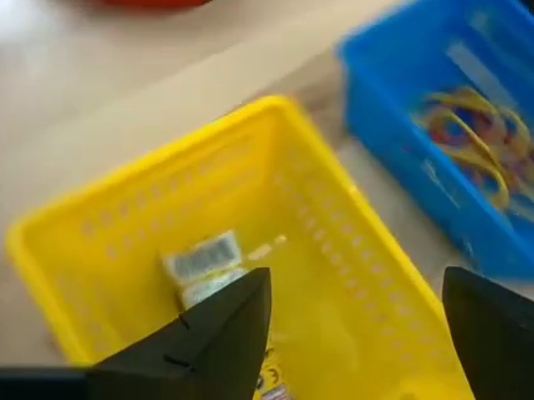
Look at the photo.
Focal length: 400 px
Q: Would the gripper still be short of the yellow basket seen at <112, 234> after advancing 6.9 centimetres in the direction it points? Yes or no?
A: no
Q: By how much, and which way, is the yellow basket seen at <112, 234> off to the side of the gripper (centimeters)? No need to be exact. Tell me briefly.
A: About 9 centimetres to the left.
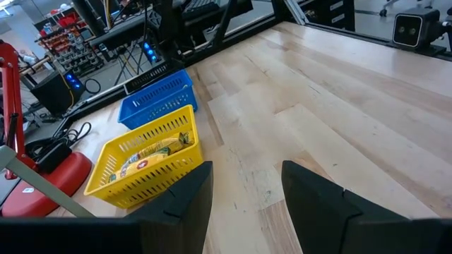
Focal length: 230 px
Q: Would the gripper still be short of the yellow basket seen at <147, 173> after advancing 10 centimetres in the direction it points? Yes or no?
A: yes
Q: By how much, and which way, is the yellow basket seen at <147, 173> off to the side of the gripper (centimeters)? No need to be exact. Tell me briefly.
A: About 11 centimetres to the left.
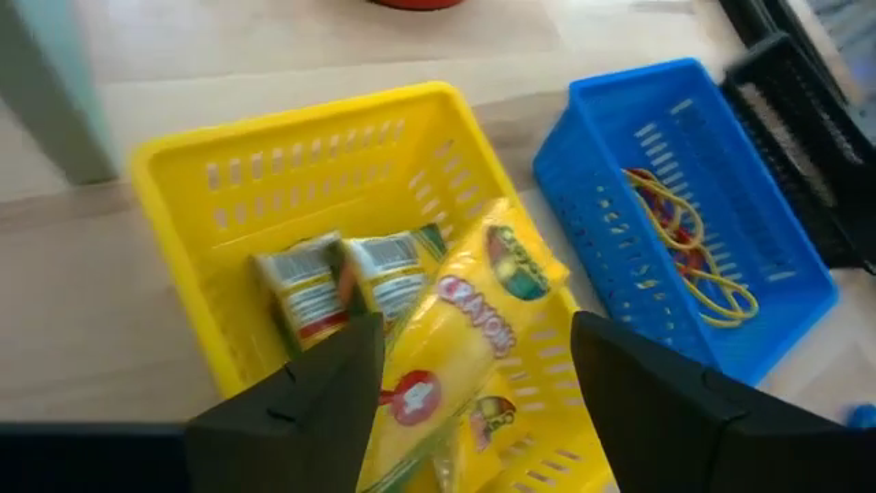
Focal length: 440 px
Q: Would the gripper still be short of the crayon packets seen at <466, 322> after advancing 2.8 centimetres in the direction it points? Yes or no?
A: no
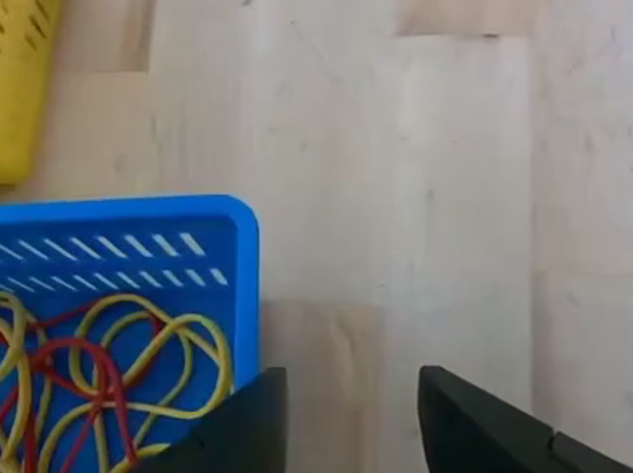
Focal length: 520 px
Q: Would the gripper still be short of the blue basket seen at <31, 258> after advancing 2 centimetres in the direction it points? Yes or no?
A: yes
